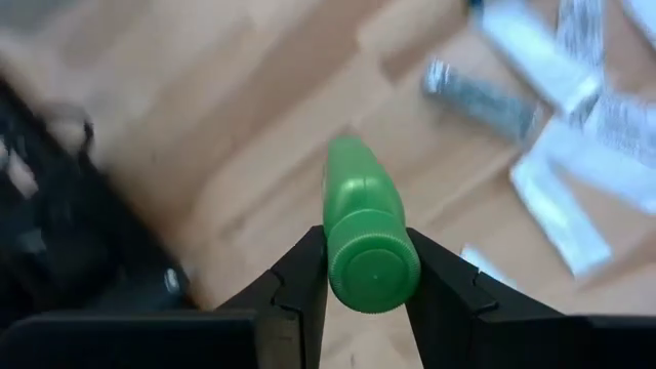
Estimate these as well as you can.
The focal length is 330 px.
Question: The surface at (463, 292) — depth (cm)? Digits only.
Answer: 6.4

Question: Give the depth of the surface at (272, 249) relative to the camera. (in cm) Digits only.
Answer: 25.0

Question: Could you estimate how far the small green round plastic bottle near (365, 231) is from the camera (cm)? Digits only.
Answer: 7.8

